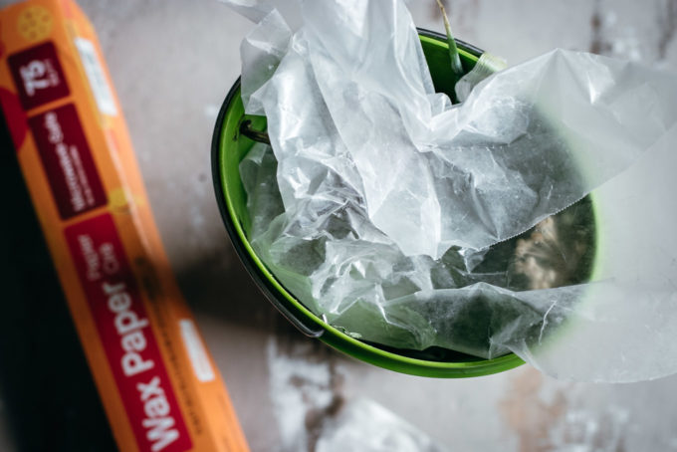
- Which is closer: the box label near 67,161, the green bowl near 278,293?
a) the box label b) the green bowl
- b
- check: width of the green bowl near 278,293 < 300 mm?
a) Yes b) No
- a
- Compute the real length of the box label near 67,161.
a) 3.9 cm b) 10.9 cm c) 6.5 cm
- c
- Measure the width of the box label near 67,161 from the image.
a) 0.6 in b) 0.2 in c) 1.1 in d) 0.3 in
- c
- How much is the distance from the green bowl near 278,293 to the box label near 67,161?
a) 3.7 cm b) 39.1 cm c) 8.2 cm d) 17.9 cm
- d
